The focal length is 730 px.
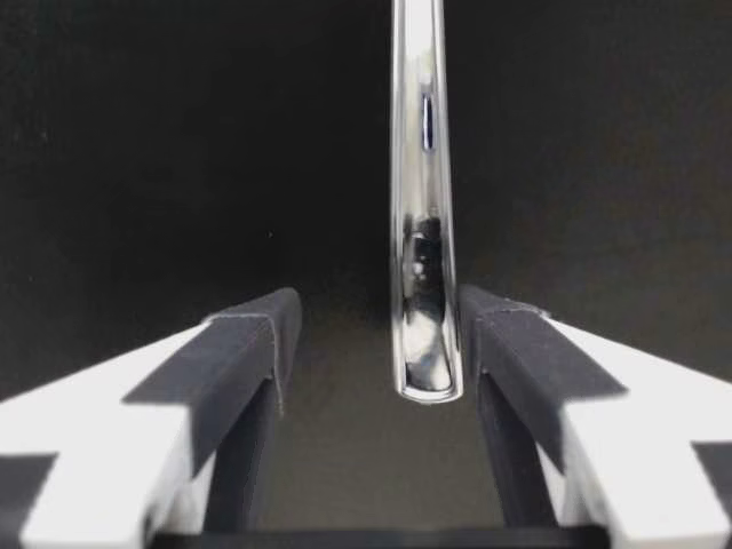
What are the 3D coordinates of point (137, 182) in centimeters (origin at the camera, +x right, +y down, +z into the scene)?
(-5.5, -1.9, 15.9)

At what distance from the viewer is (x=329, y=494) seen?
0.633ft

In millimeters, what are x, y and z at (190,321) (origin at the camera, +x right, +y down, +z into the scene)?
(-46, 12, 171)

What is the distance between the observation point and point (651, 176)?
0.18m

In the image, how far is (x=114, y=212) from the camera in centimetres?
16.1

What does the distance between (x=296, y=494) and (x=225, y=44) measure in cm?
11.4

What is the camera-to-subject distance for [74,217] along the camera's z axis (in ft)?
0.52

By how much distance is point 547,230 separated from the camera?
18.1cm

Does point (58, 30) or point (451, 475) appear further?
point (451, 475)

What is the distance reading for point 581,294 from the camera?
18.8 cm

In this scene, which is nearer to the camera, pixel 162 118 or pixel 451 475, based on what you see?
pixel 162 118

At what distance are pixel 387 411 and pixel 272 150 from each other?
0.239 ft

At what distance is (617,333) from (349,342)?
0.234 feet

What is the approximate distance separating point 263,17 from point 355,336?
7.7 centimetres

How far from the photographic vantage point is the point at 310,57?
0.16m

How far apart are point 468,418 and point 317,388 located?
41 mm

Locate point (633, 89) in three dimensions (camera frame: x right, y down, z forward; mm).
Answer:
(58, -43, 173)

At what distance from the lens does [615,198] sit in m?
0.18

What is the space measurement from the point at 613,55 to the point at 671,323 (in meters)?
0.07

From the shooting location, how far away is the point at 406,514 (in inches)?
7.86
